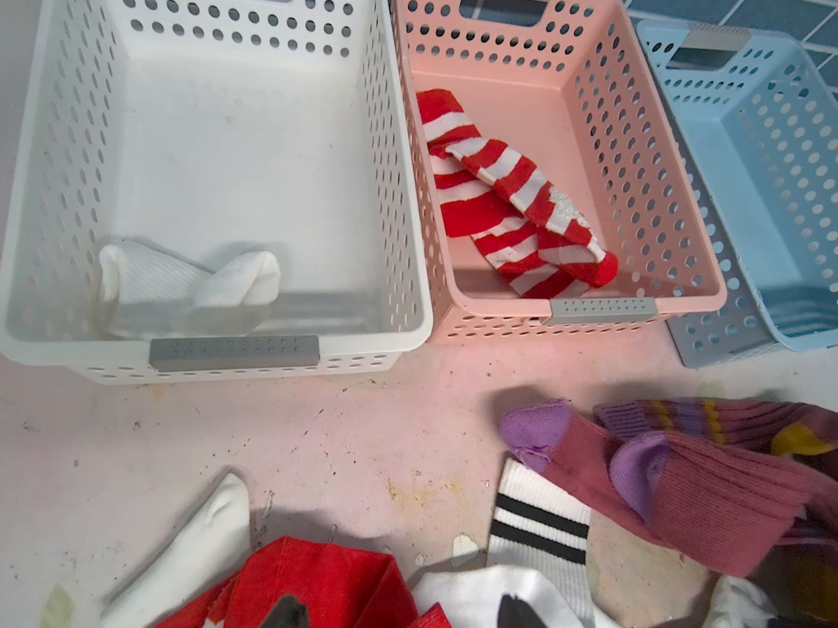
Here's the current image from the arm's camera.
Relative to my fingers, the white basket at <212, 356> is on my left.
Along where the gripper points, the separation between its tips and the white sock at <187, 285> is 20.9 cm.
Measured along the approach axis, the fingertips are short of the white basket at <212, 356> by 12.2 cm.
To aim the arm at the white sock at <187, 285>, jog it 14.6 cm left and 0.9 cm up.
